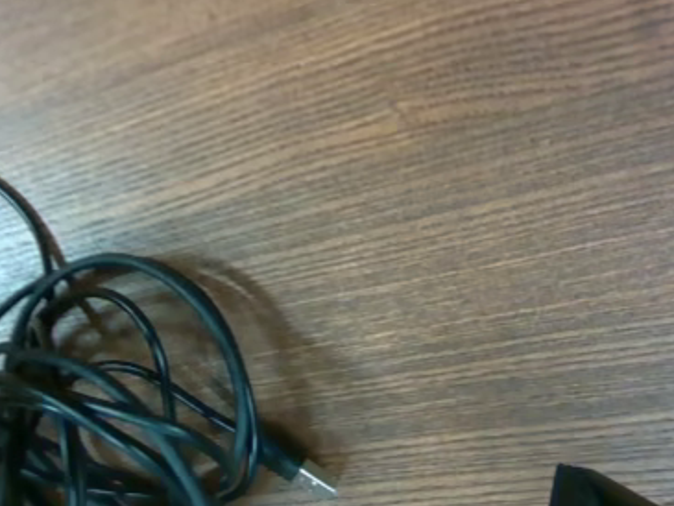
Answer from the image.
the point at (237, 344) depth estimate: 7.6 inches
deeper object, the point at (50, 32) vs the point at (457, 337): The point at (50, 32)
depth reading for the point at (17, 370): 7.2 inches
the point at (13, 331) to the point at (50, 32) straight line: 4.3 inches
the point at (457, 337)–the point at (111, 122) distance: 5.4 inches
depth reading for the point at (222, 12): 8.0 inches
